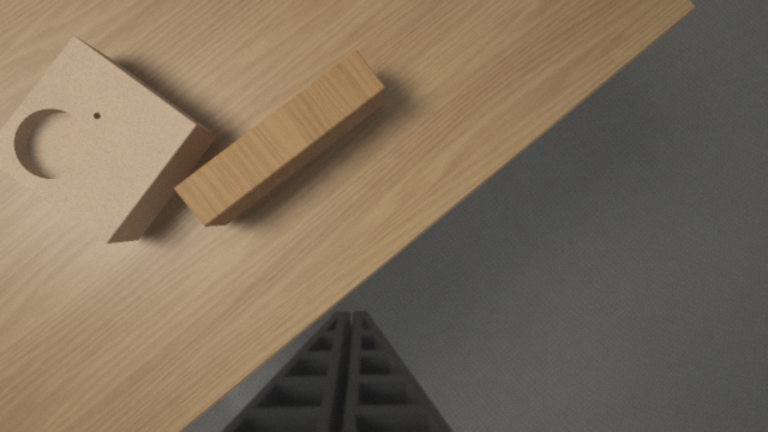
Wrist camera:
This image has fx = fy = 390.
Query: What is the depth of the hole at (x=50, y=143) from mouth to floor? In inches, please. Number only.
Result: 0.4
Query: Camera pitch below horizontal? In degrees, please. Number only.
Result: 87
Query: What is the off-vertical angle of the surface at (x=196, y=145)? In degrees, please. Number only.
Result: 0
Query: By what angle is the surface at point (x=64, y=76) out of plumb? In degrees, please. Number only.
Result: 90
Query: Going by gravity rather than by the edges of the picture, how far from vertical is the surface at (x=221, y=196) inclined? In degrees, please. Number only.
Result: 90
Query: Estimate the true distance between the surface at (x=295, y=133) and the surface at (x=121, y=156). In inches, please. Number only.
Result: 4.6
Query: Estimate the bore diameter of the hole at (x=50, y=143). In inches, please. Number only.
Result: 1.8
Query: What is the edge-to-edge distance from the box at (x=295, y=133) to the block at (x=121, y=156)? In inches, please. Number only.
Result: 0.6
